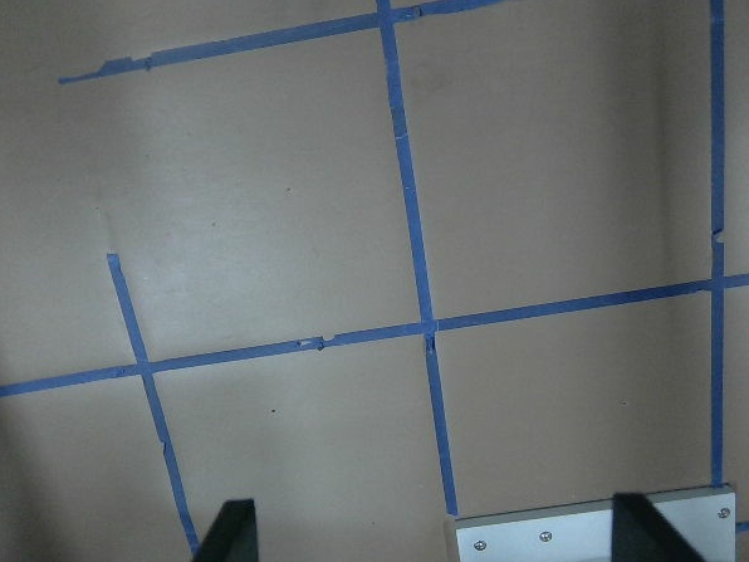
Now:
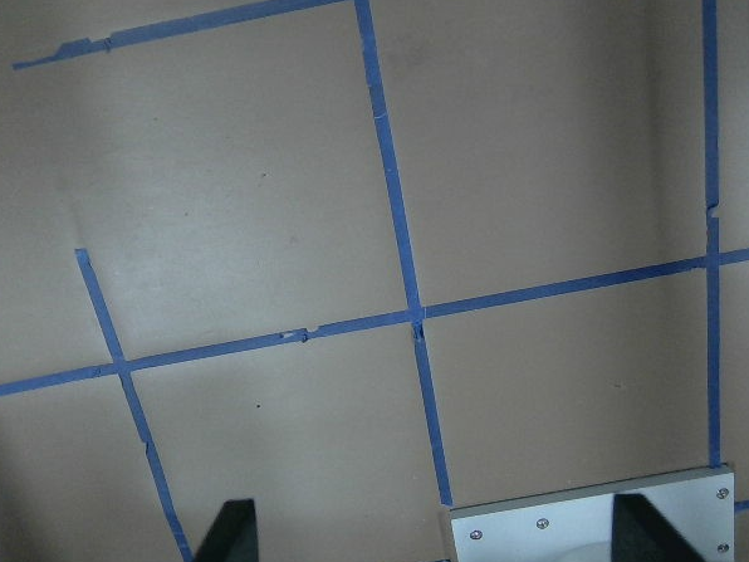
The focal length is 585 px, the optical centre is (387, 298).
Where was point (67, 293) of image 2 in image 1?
[96, 296]
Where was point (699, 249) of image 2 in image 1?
[704, 272]
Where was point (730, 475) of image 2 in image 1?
[732, 495]
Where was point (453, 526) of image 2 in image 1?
[457, 535]
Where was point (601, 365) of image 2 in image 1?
[607, 382]
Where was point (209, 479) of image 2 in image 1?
[222, 481]
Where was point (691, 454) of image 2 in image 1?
[694, 473]
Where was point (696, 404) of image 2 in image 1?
[699, 423]
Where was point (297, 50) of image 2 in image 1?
[325, 73]
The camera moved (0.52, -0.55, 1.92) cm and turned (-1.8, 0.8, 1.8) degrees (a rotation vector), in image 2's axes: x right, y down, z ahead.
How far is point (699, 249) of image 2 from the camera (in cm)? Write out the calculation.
Same point in image 1: (704, 272)
Lens distortion: small
Without the rotation = (704, 272) rotated by (1.8, -0.8, -1.8) degrees = (693, 244)
Parallax in x = 693 − 699 = -6 px, too small to triangulate
Depth ≈ 45.5 cm
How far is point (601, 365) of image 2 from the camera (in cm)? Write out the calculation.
Same point in image 1: (607, 382)
Lens distortion: small
Without the rotation = (607, 382) rotated by (1.8, -0.8, -1.8) degrees = (599, 356)
Parallax in y = 356 − 365 = -9 px, too small to triangulate
Depth ≈ 48.5 cm
